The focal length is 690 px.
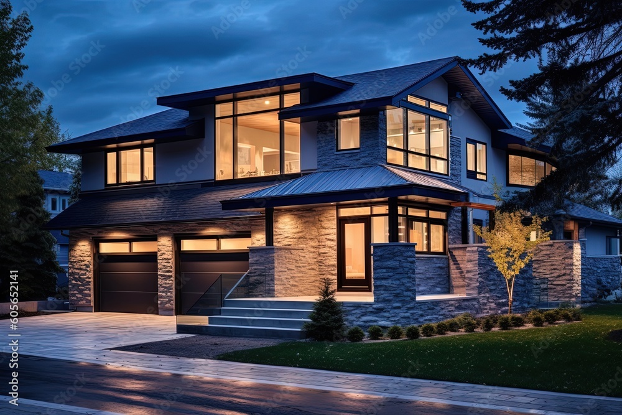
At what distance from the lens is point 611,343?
1491 cm

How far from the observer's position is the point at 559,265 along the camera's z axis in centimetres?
2772

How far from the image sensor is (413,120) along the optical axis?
24.0 m

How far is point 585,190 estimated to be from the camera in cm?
1563

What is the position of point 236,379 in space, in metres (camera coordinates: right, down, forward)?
(-1.35, 3.13, 12.51)

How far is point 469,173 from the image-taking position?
89.9 feet

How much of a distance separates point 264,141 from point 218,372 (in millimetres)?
13781

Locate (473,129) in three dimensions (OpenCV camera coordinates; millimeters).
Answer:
(6591, -3176, 27875)

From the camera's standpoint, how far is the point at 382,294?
19031 millimetres

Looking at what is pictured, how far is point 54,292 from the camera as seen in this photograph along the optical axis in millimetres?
32375

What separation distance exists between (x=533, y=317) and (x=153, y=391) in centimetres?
1245

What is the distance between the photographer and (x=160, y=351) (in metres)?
16.5

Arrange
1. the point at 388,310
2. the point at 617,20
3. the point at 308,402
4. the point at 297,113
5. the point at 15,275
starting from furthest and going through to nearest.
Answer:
1. the point at 15,275
2. the point at 297,113
3. the point at 388,310
4. the point at 617,20
5. the point at 308,402

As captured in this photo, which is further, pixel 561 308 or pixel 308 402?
pixel 561 308

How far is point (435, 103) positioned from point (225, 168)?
27.2 feet

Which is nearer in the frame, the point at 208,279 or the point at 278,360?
the point at 278,360

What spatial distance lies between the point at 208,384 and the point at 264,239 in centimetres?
1259

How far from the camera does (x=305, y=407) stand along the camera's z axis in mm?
9977

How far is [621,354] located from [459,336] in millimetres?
4445

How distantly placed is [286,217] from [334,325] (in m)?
7.11

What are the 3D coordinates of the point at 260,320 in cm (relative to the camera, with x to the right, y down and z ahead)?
(-143, 317, 1939)

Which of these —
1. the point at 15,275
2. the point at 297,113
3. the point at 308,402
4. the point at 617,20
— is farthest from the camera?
the point at 15,275

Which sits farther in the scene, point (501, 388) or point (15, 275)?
point (15, 275)
